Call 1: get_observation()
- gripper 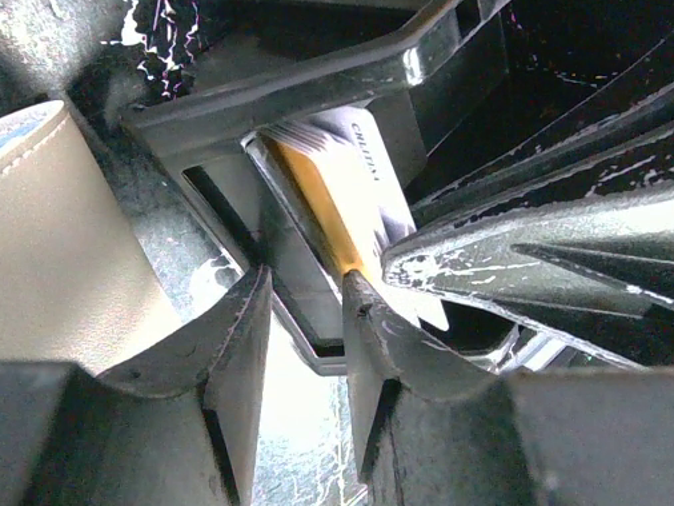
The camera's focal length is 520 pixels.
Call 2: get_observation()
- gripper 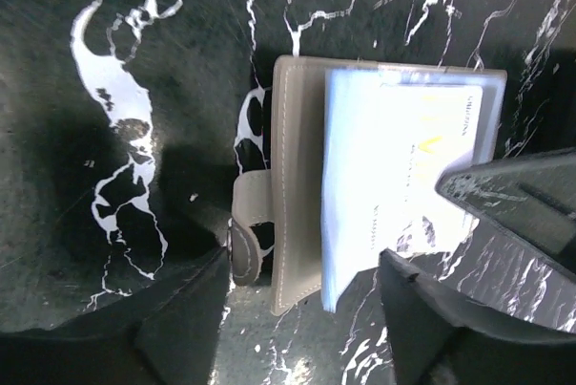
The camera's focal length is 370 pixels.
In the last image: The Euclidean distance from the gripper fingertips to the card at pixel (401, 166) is 2.7 inches.
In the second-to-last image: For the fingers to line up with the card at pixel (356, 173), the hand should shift 0.5 inches right.
